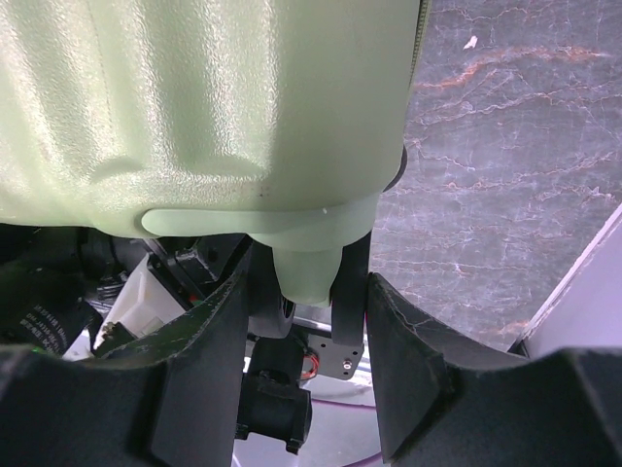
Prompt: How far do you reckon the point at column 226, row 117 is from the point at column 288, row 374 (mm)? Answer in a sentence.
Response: The point at column 288, row 374 lies at a distance from the point at column 226, row 117 of about 362 millimeters.

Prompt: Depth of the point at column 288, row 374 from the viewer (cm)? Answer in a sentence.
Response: In this image, the depth of the point at column 288, row 374 is roughly 39.9 centimeters.

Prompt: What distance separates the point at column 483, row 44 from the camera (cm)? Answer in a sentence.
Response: The camera sees the point at column 483, row 44 at a depth of 28.5 centimeters.

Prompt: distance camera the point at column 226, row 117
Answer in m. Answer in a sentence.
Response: The estimated depth of the point at column 226, row 117 from the camera is 0.080 meters.

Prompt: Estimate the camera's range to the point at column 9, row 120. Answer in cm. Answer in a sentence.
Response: From the lens, the point at column 9, row 120 is about 8.5 centimeters away.

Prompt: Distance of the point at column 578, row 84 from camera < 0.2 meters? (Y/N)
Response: N

